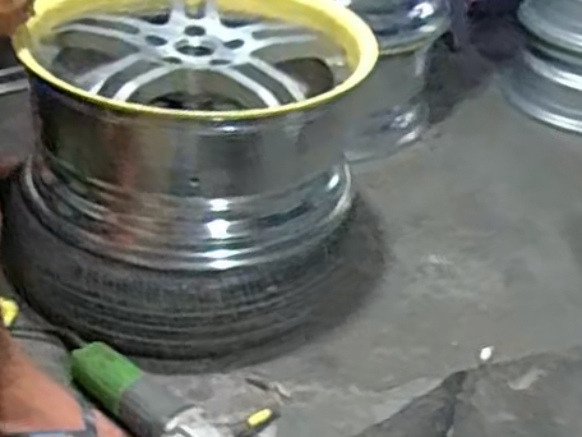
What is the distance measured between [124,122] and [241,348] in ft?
1.165

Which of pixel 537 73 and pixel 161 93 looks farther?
pixel 537 73

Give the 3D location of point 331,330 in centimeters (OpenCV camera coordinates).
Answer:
(5.7, 16.2, 130.8)

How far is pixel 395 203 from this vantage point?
1.636 meters

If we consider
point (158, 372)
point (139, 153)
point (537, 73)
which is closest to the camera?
point (139, 153)

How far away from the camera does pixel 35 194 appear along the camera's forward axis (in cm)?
128.4

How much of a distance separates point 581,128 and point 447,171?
332 mm

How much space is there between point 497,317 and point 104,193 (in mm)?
614

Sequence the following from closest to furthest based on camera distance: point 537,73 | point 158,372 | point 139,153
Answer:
point 139,153, point 158,372, point 537,73

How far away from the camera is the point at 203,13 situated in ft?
4.491

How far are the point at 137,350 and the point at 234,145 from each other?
34.0cm

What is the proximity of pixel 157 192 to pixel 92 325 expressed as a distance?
21.7cm

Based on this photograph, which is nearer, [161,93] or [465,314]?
[161,93]

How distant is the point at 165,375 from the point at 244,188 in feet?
0.960

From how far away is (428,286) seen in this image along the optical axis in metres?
1.421

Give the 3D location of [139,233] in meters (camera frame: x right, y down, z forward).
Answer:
(-0.197, 0.019, 1.155)

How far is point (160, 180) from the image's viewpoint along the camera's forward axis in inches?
44.04

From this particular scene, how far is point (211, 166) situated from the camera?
1.103 metres

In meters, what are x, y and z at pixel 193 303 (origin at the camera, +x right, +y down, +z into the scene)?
(-0.127, 0.110, 1.155)

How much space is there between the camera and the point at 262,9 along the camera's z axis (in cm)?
144.1

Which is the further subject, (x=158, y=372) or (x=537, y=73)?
(x=537, y=73)

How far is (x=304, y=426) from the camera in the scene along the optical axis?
3.702ft

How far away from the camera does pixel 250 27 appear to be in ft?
4.322
